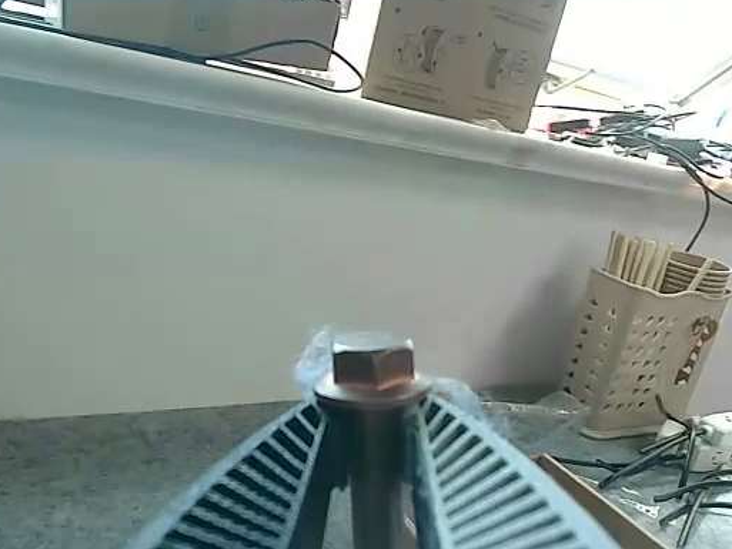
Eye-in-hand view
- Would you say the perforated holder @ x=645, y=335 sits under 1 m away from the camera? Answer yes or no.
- yes
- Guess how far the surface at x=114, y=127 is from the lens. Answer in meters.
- I'd estimate 0.450 m.
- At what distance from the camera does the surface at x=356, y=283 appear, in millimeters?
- Close to 576 mm.
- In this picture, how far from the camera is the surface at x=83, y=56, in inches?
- Its depth is about 16.1 in.
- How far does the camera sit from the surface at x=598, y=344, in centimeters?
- Roughly 63.6 cm from the viewpoint.
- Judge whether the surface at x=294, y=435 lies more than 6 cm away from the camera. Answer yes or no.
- yes
